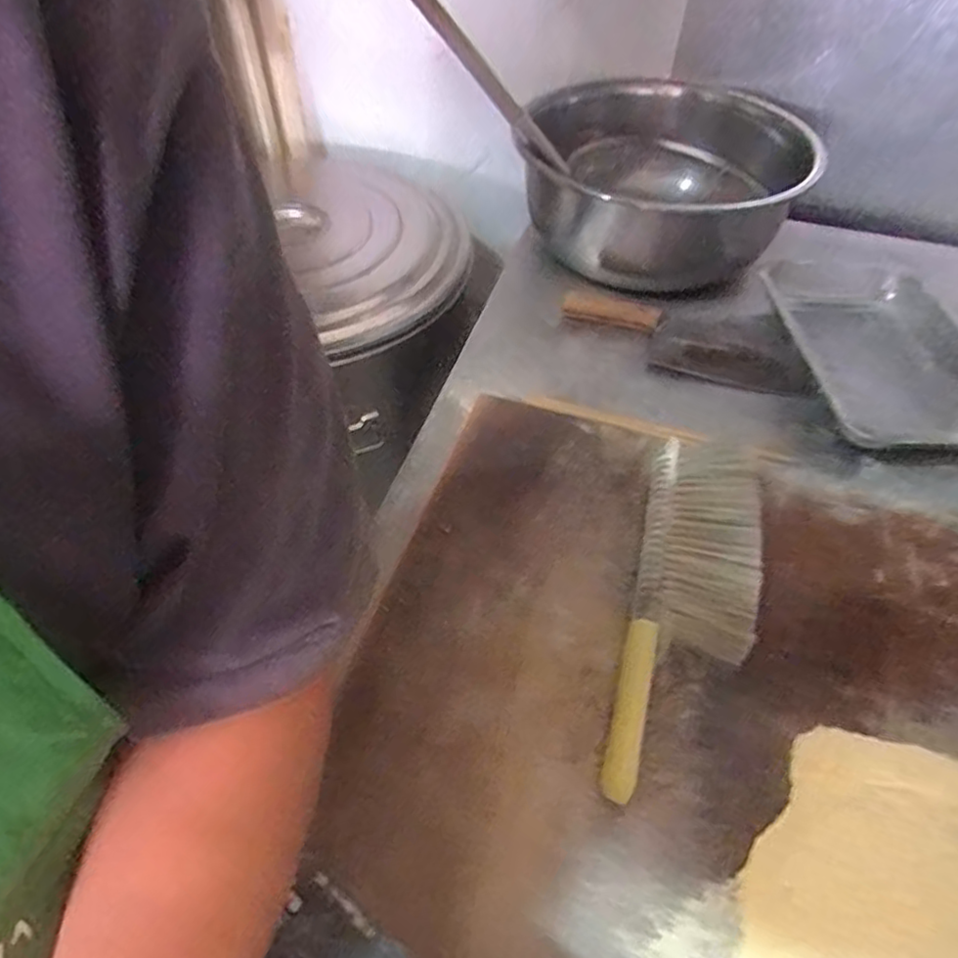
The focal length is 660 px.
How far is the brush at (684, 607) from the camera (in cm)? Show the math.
Edges: (687, 442), (625, 805)
Actual size across the line of sight ≈ 26.9 cm
Size in pixels = sqrt((687 - 625)^2 + (805 - 442)^2) = 368 px
Distance = focal length * actual size / size in pixels = 660 * 26.9 / 368 = 48.2 cm
